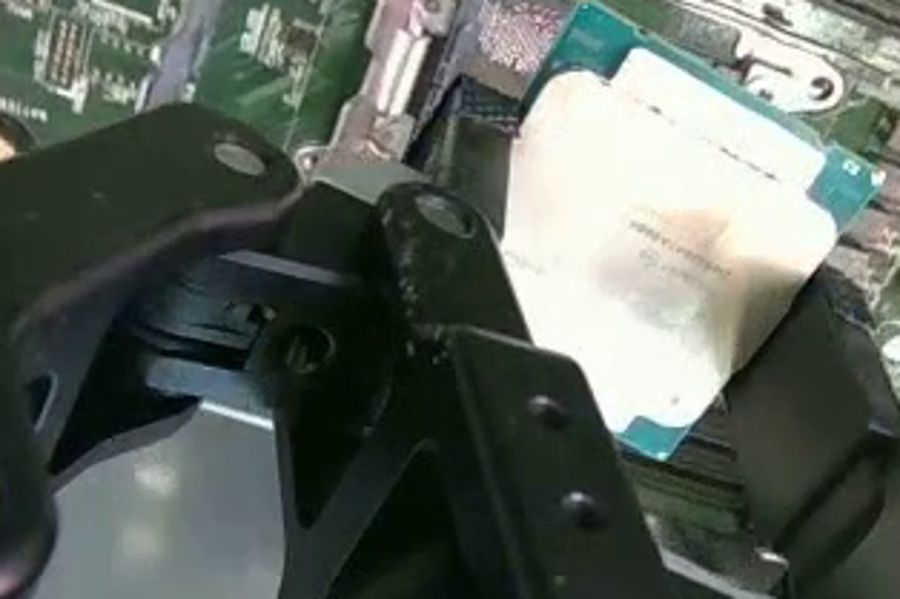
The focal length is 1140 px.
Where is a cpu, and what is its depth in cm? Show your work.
Position in the image: (663, 259)
Edges: (512, 159), (774, 322)
Size in the image = √((774 - 512)² + (322 - 159)²) = 309 px
True size ≈ 4.0 cm
Depth = focal length × true size / size in the image = 1140 × 4.0 / 309 = 14.8 cm
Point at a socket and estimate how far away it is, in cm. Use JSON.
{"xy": [500, 38], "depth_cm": 23.0}
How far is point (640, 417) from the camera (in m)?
0.16
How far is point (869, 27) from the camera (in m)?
0.23
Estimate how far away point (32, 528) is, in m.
0.07
